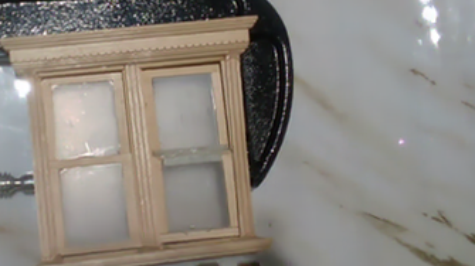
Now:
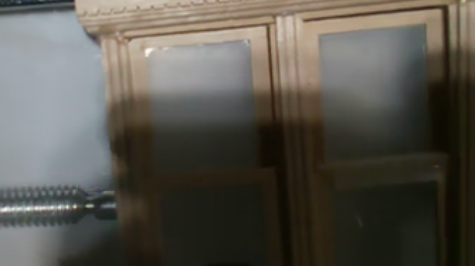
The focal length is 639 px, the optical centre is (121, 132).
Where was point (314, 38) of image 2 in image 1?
[148, 80]
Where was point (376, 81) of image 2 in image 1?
[187, 105]
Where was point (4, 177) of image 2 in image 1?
out of view
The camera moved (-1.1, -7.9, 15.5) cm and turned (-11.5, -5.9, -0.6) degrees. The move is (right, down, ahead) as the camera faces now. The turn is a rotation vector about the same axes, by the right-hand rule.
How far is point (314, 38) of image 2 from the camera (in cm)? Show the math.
In image 1: (148, 80)
Lens distortion: small
Without the rotation = (148, 80) rotated by (11.5, 5.9, 0.6) degrees = (218, -54)
Shift in x = 218 - 314 = -96 px
Pixels from centre = 218 - 121 = 97 px
Depth = (focal length × move right - pixels from centre × move ahead) / shift = (639 × (-1.1) - 97 × 15.5) / (-96) = (-702.9 - 1503.5) / (-96) = -2206.4 / (-96) = 23.0 cm
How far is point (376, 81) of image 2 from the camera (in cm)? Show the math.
In image 1: (187, 105)
Lens distortion: small
Without the rotation = (187, 105) rotated by (11.5, 5.9, 0.6) degrees = (259, -27)
Shift in x = 259 - 376 = -117 px
Pixels from centre = 259 - 121 = 138 px
Depth = (focal length × move right - pixels from centre × move ahead) / shift = (639 × (-1.1) - 138 × 15.5) / (-117) = (-702.9 - 2139) / (-117) = -2841.9 / (-117) = 24.3 cm
